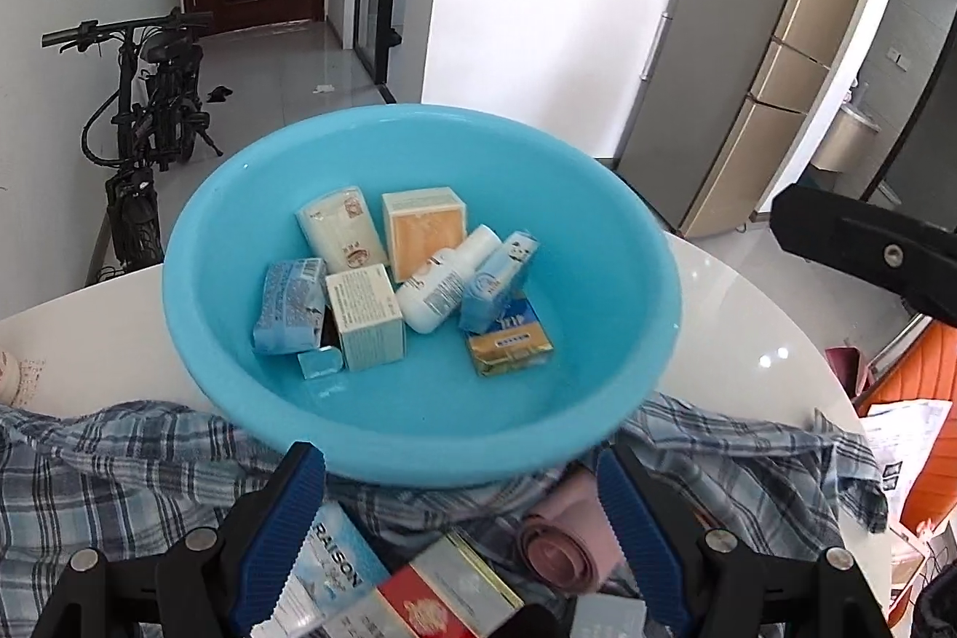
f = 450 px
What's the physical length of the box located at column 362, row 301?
About 6.7 cm
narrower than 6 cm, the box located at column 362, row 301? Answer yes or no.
Yes
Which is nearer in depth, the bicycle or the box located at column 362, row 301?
The box
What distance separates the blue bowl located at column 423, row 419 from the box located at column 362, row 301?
About 8.8 cm
